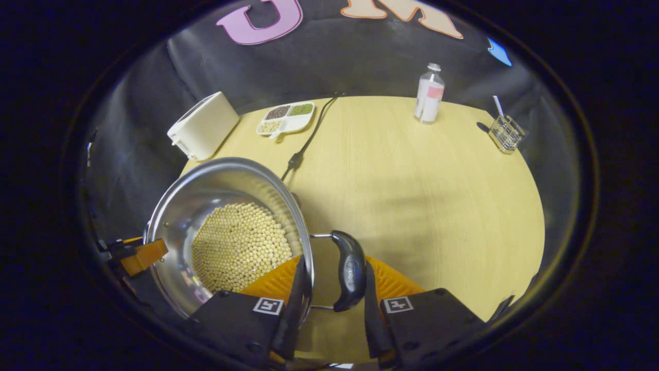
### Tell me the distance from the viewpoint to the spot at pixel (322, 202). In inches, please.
Roughly 11.3 in from the viewpoint.

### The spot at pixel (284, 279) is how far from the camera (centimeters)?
Approximately 9.8 cm.

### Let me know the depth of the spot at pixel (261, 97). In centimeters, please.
48.5 cm.

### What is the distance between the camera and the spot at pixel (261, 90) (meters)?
Roughly 0.454 m from the viewpoint.

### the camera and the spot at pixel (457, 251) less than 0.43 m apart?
yes

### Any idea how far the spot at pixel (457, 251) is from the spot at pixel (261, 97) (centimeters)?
Approximately 74.5 cm.

